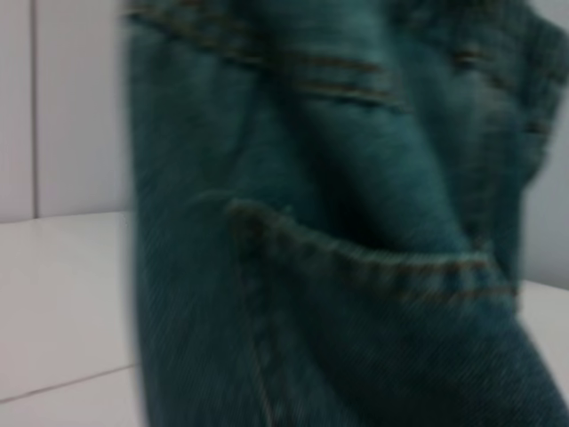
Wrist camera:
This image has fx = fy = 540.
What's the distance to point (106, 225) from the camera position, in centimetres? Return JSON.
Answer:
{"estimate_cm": 92.8}
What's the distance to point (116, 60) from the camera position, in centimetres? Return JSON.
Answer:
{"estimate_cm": 103.2}
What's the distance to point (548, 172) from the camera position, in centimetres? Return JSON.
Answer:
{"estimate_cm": 76.3}
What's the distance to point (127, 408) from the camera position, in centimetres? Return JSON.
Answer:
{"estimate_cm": 36.4}
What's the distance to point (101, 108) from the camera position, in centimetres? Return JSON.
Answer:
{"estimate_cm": 102.3}
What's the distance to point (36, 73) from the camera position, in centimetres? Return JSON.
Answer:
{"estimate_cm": 92.4}
